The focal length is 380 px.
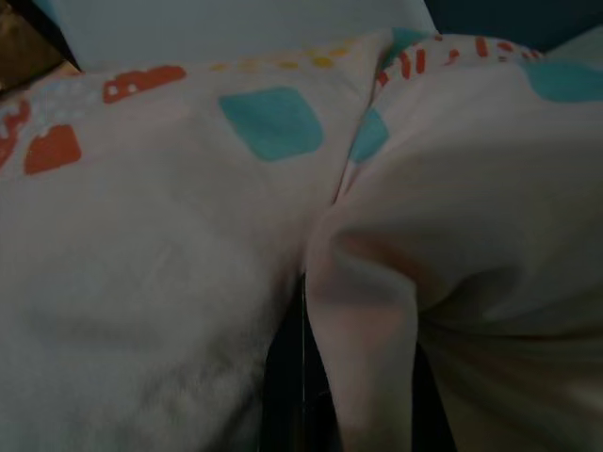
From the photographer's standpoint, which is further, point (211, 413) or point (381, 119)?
point (381, 119)

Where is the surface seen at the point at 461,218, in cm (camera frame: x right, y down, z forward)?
(3.0, 0.0, 6.9)

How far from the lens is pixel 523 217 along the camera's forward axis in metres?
0.069

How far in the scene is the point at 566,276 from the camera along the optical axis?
0.075m

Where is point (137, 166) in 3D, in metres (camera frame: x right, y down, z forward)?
(-0.041, -0.014, 0.098)

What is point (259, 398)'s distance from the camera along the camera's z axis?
75 mm

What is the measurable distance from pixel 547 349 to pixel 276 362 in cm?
6.1

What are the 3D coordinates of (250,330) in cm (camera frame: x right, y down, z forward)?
(-1.0, 2.2, 7.7)

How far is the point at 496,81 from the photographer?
0.094 m

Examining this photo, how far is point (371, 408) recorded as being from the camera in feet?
0.197

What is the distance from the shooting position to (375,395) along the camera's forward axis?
0.061 metres

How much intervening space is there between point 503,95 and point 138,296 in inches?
3.68

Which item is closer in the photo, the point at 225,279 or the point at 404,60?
the point at 225,279

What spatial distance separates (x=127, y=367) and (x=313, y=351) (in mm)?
35

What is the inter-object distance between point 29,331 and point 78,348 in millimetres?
11

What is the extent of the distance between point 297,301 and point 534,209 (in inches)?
1.88

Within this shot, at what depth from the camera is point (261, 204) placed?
0.310ft

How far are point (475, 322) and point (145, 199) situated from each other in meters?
0.080

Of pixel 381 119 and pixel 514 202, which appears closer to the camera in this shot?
pixel 514 202

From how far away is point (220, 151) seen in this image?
0.342 feet

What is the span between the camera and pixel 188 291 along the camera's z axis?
0.261 ft
